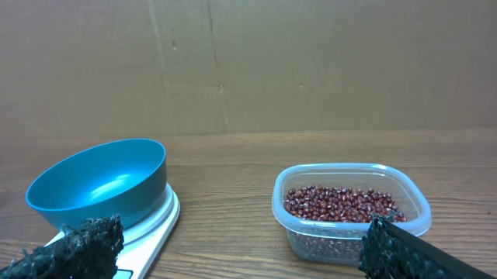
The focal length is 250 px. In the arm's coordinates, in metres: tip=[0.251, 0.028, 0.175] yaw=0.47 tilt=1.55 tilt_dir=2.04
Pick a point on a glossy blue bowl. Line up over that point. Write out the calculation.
Glossy blue bowl: at (99, 183)
Spot straight below the gripper: below the picture
Gap right in the picture: about -0.247 m
Gap up in the picture: about 0.250 m
Picture right, in the arm's axes = (cos(yaw), sin(yaw)) = (cos(0.47), sin(0.47)) = (0.892, 0.453)
Picture up, in the arm's axes = (-sin(yaw), cos(yaw)) = (-0.453, 0.892)
Move = gap right * picture right + gap up * picture up = -0.247 * (0.892, 0.453) + 0.250 * (-0.453, 0.892) = (-0.334, 0.111) m
Target = tip + move = (0.251, 0.028) + (-0.334, 0.111) = (-0.083, 0.139) m
Length of the move = sqrt((-0.334)^2 + 0.111^2) = 0.352 m
Already lined up (within 0.02 m)? 0.352 >= 0.02, so no
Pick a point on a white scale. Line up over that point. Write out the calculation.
White scale: at (152, 229)
Spot straight below the gripper: below the picture
Gap right in the picture: about -0.139 m
Gap up in the picture: about 0.172 m
Picture right, in the arm's axes = (cos(yaw), sin(yaw)) = (cos(0.47), sin(0.47)) = (0.892, 0.453)
Picture up, in the arm's axes = (-sin(yaw), cos(yaw)) = (-0.453, 0.892)
Move = gap right * picture right + gap up * picture up = -0.139 * (0.892, 0.453) + 0.172 * (-0.453, 0.892) = (-0.202, 0.090) m
Target = tip + move = (0.251, 0.028) + (-0.202, 0.090) = (0.049, 0.118) m
Length of the move = sqrt((-0.202)^2 + 0.090^2) = 0.221 m
Already lined up (within 0.02 m)? 0.221 >= 0.02, so no
